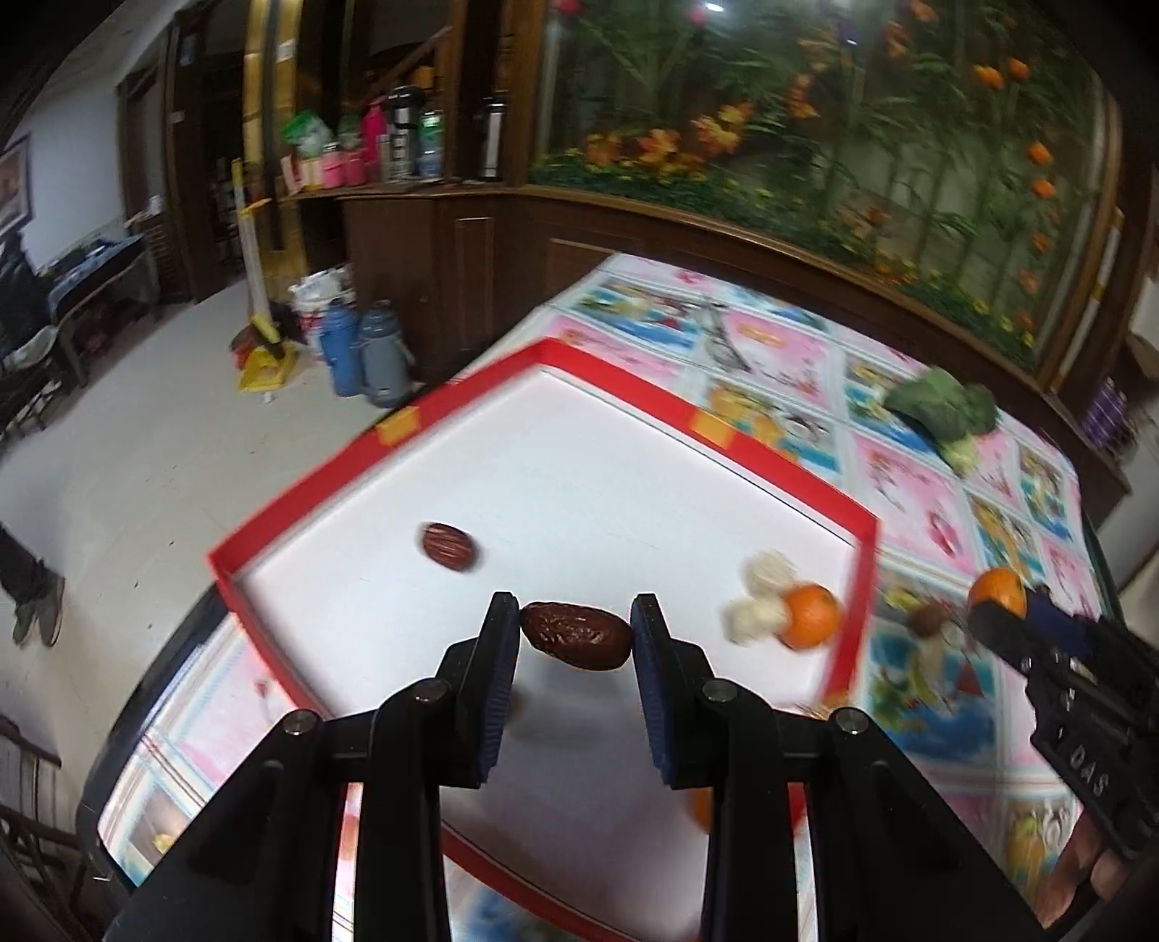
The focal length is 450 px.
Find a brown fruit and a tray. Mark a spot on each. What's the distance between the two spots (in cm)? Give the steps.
Brown fruit: pixel (581, 635), depth ≈ 11.2 cm
Tray: pixel (593, 485), depth ≈ 24.4 cm
Gap across the image ≈ 4.1 cm
Depth gap = 24.4 − 11.2 = 13.2 cm
Total distance = √(gap across the image² + depth gap²) = √(4.1² + 13.2²) = 13.8 cm
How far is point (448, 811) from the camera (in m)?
0.12
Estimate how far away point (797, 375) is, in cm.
38.9
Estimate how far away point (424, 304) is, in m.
1.30
